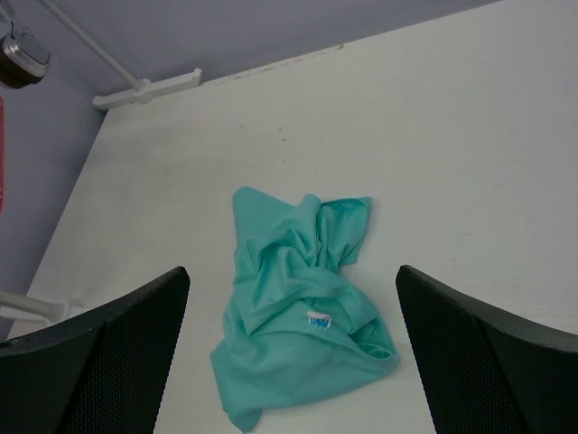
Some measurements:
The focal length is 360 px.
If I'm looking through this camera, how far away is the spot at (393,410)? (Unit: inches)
about 15 inches
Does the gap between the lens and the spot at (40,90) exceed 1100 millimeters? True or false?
false
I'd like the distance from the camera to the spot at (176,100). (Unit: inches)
about 33 inches
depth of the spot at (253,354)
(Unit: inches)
about 16 inches
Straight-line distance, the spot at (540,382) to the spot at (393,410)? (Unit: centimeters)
about 37 centimeters
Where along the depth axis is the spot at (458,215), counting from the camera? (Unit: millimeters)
about 445 millimeters
